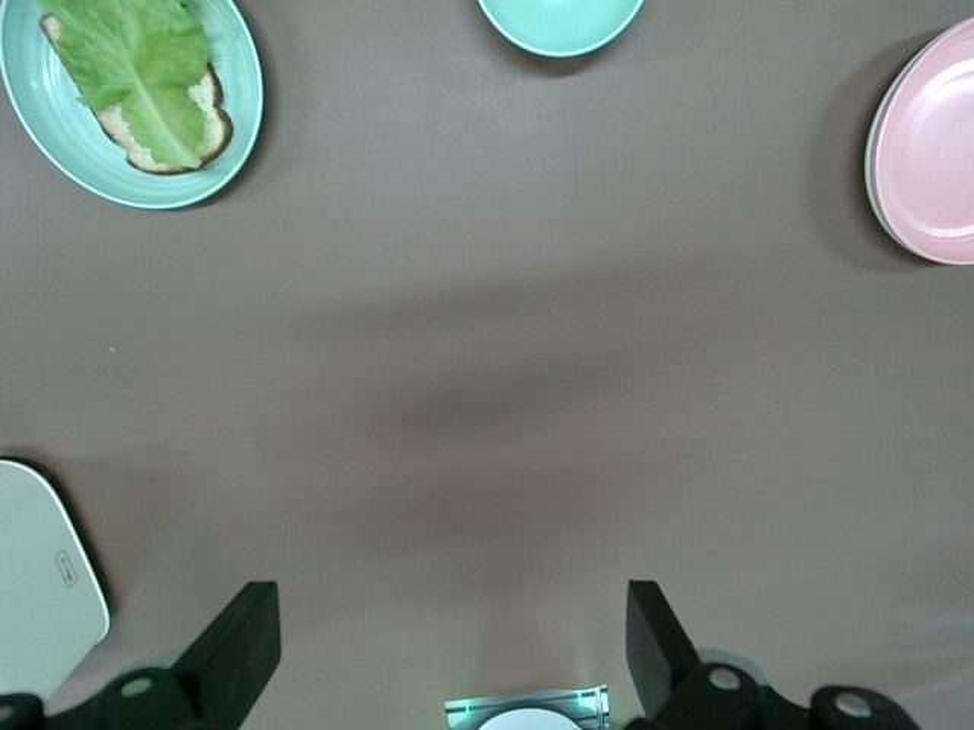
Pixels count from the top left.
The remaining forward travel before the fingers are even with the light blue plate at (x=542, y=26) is 12.7 in.
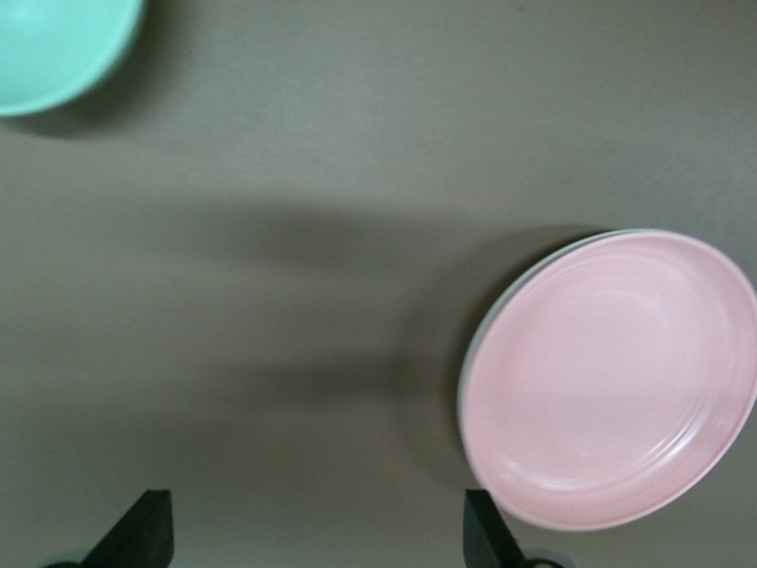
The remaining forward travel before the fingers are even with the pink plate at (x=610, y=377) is 6.1 in.
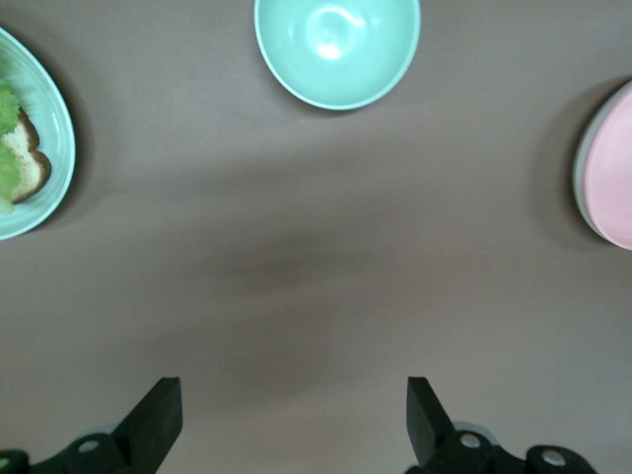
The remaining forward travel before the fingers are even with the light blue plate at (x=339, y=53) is 8.2 in.
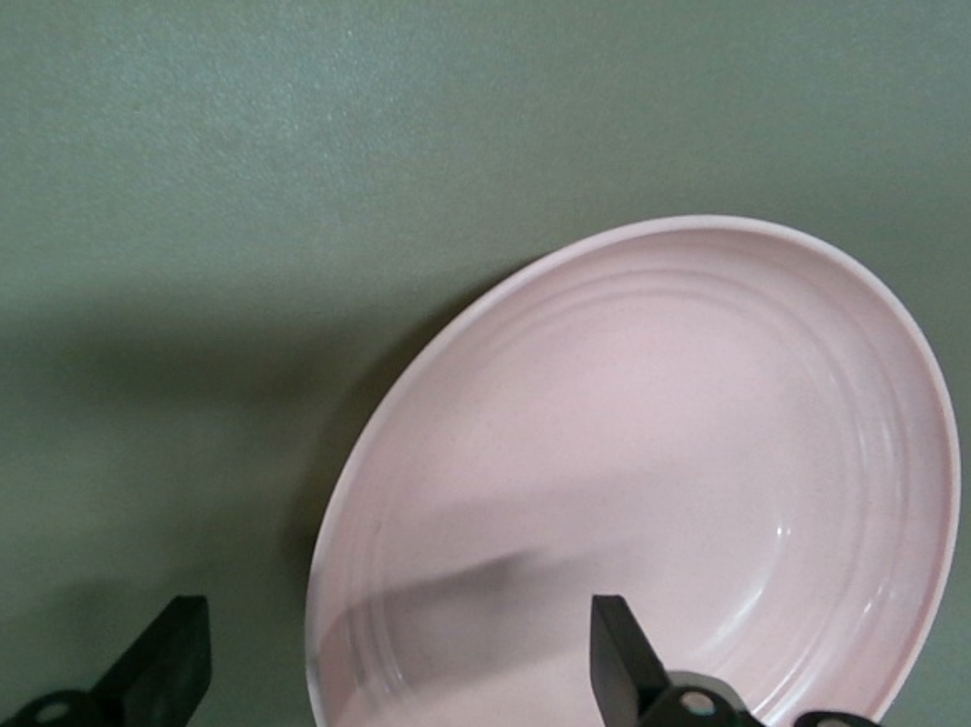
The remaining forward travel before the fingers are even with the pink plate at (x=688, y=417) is 1.2 in.
